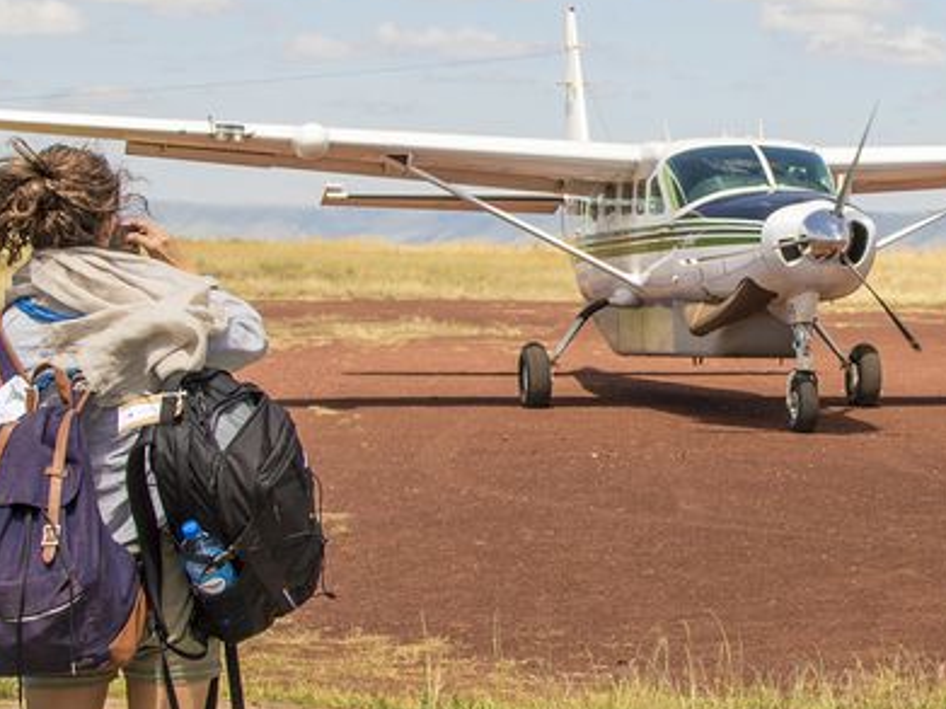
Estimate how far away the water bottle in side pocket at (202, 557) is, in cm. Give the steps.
Edges: (179, 527), (233, 582)
Real size: about 15.1 cm
Size in pixels = sqrt((233 - 179)^2 + (582 - 527)^2) = 77 px
Focal length: about 2160 px
Distance = focal length * real size / size in pixels = 2160 * 15.1 / 77 = 423.6 cm
